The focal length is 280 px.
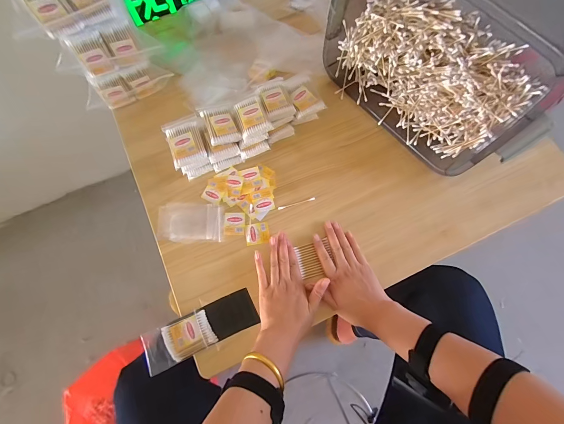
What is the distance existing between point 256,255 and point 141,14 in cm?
62.9

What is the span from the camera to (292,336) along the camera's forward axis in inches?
16.10

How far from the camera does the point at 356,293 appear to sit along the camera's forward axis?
1.413 ft

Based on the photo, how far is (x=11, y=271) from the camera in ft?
2.920

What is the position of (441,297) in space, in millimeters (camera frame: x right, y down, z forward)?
(284, 151, 494)

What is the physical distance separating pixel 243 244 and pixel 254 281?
0.068m

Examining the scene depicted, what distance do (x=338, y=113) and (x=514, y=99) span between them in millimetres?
292

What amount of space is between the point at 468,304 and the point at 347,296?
8.60 inches

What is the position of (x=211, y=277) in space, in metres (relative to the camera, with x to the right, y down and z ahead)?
(-0.124, 0.116, 0.487)

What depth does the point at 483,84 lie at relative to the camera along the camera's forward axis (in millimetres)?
475

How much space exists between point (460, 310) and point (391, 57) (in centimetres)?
47.1

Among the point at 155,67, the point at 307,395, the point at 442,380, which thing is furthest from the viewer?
the point at 307,395

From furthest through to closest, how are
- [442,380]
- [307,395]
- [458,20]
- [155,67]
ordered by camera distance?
[307,395]
[155,67]
[458,20]
[442,380]

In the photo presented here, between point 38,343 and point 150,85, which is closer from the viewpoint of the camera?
point 150,85

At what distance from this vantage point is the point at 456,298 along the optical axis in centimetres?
48.2

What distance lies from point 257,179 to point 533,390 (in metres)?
0.456

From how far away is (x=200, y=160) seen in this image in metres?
0.495

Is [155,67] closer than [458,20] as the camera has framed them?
No

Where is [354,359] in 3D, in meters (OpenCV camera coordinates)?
(0.229, 0.466, 0.873)

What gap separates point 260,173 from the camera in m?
0.540

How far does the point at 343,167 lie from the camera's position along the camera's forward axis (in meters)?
0.545

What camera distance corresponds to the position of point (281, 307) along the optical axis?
1.410 ft

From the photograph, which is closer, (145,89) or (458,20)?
(458,20)
